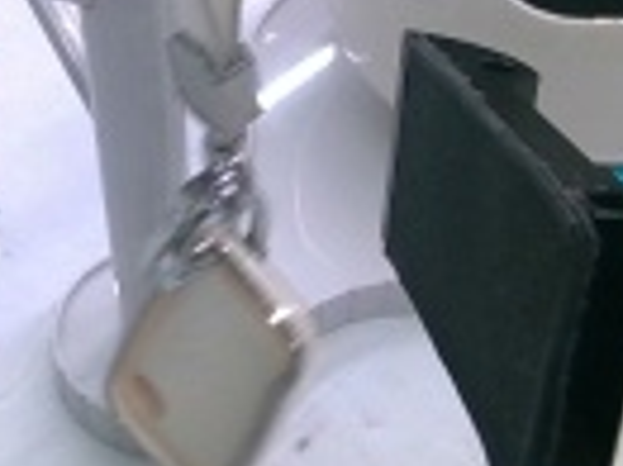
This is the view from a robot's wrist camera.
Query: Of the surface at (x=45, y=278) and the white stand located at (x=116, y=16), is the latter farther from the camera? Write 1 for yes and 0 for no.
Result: 0
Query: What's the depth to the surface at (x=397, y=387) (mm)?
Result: 295 millimeters
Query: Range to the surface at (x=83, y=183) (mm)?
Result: 329 millimeters
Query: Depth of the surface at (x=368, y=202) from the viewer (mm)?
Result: 317 millimeters
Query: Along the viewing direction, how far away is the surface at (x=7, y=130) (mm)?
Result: 342 millimeters
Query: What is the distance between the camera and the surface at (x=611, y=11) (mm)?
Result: 301 millimeters
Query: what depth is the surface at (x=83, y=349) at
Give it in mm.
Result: 275 millimeters
